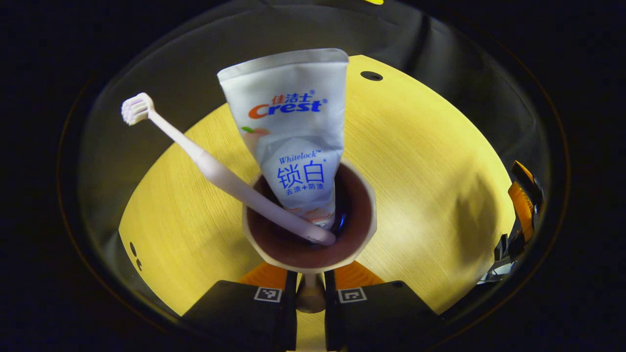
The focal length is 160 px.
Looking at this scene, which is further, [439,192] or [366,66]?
[366,66]

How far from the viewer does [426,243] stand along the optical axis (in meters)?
0.158

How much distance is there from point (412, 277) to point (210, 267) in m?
0.286

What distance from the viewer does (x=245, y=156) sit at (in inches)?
8.17

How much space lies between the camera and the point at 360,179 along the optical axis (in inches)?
3.49

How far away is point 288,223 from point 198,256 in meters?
0.202

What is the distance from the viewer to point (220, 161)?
0.206 m

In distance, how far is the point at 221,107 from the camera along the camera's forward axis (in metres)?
0.242

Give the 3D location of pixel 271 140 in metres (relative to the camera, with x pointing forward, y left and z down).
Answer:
(0.061, 0.017, -0.018)

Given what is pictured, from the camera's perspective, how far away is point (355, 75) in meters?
0.262

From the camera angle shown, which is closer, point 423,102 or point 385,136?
point 385,136

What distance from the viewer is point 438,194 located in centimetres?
17.5

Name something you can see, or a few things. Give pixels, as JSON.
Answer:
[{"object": "beige cup", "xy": [366, 230]}, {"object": "white toothpaste tube", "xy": [293, 127]}, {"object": "pale toothbrush", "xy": [210, 168]}]

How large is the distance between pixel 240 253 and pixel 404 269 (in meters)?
0.218

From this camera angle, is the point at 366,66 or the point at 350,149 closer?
the point at 350,149

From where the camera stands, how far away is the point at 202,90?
178 mm

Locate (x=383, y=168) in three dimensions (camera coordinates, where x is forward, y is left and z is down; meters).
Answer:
(0.194, -0.096, -0.016)

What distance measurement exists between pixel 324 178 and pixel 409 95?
0.351 metres
